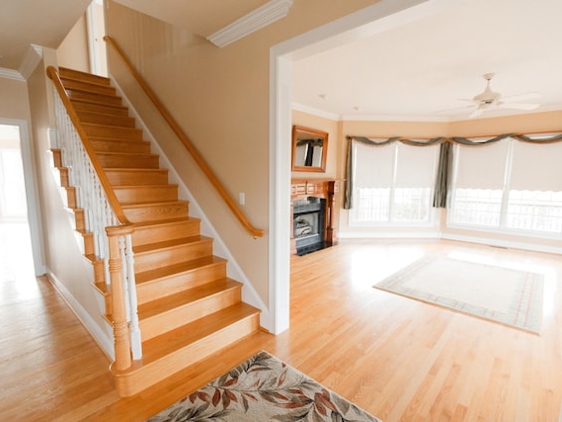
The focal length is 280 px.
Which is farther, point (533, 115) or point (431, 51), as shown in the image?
point (533, 115)

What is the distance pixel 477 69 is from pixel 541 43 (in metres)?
0.73

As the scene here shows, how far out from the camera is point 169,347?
2.04 meters

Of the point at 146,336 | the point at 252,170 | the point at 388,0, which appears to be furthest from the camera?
the point at 252,170

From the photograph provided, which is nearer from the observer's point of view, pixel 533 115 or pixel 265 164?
pixel 265 164

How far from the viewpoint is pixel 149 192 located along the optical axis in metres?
3.20

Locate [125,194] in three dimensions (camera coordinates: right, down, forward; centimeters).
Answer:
(-169, -18, 304)

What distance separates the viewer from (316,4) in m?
1.92

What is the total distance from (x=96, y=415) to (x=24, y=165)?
11.6ft

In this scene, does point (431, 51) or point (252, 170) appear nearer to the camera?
point (252, 170)

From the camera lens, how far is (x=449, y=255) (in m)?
5.09

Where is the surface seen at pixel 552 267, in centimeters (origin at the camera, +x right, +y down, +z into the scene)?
(434, 90, 452)

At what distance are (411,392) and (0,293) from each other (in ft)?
14.6

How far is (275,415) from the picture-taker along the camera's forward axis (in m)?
1.68

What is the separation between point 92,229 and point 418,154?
6.20 meters

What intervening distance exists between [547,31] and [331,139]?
3.81m

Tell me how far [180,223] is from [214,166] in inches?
28.1

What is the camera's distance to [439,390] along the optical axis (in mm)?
1898

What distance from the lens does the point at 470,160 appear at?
5.92 meters

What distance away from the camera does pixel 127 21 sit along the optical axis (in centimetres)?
402

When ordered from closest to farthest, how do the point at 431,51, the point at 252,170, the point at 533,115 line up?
the point at 252,170, the point at 431,51, the point at 533,115

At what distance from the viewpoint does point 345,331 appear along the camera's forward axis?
8.49 ft

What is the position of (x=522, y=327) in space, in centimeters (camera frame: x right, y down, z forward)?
(231, 111, 270)
